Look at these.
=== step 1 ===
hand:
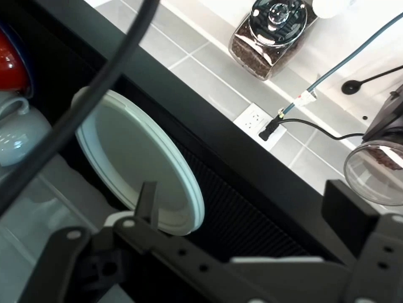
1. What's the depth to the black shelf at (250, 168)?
30.7cm.
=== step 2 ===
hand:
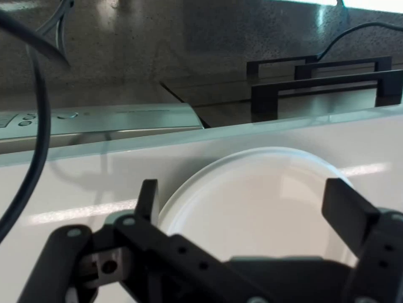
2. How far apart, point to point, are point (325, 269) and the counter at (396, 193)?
30.6cm.
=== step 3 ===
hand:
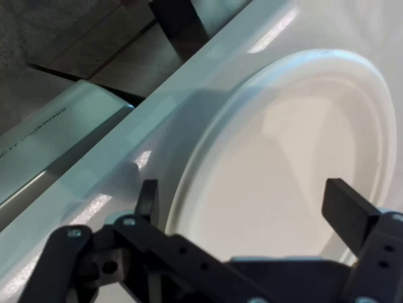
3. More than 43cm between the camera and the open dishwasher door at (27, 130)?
No.
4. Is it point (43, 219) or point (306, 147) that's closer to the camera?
Point (43, 219).
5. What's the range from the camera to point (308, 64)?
18.5cm.
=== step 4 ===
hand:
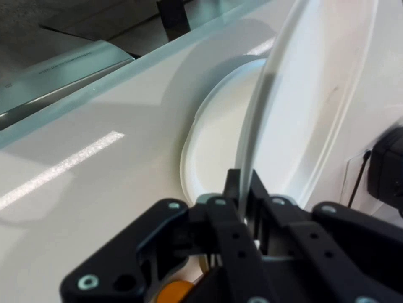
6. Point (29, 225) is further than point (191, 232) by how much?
17.0cm.
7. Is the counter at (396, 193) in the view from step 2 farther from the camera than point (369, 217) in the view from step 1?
Yes.
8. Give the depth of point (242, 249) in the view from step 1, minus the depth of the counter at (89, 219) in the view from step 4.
5.3cm.
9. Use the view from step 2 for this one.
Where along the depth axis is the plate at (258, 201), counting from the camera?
31.1cm.
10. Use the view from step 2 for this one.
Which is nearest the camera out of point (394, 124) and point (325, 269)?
Point (325, 269).
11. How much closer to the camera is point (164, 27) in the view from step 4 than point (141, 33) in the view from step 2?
60.9cm.
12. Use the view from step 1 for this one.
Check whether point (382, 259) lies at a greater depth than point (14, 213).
No.
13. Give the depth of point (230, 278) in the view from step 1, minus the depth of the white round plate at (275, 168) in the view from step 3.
-13.8cm.
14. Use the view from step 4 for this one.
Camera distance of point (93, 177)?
30.6cm.
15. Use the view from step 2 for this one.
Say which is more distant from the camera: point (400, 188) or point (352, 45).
Point (352, 45).
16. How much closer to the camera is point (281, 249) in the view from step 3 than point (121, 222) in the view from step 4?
9.9cm.
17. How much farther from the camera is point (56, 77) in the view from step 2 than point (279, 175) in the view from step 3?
79.9cm.
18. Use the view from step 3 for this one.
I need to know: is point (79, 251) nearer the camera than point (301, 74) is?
Yes.
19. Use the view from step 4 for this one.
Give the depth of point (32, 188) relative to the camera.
27.6cm.
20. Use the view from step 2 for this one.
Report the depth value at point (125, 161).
27.2cm.
